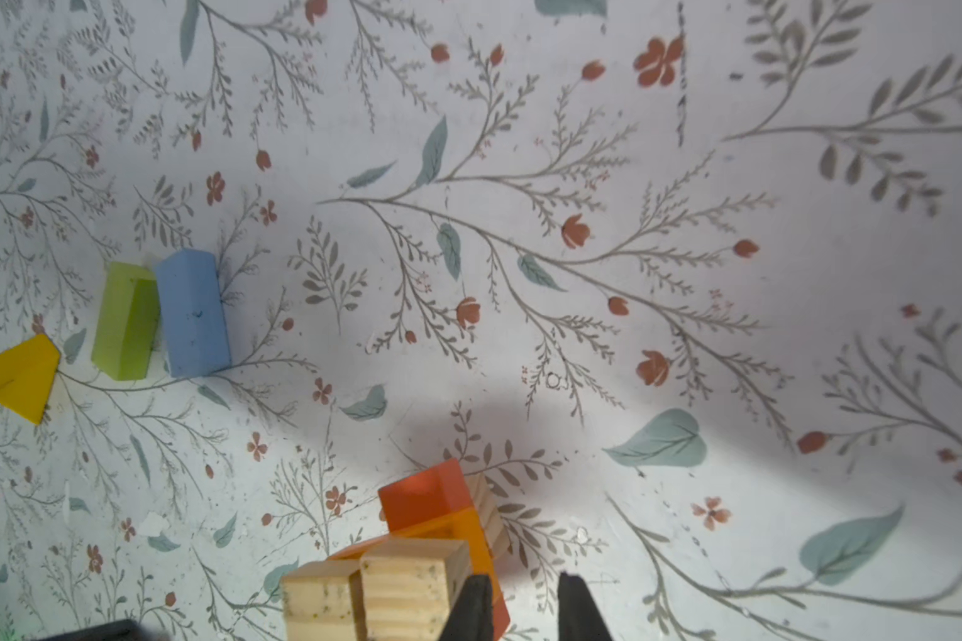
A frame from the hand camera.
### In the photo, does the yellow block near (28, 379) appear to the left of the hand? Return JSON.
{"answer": true}

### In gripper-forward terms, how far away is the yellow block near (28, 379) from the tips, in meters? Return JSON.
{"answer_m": 0.199}

